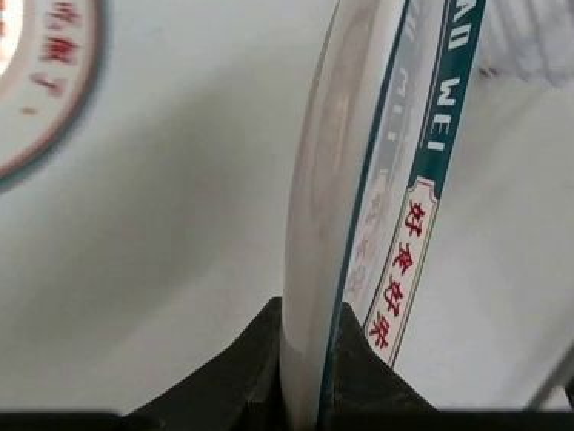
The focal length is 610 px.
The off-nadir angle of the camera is 34 deg.
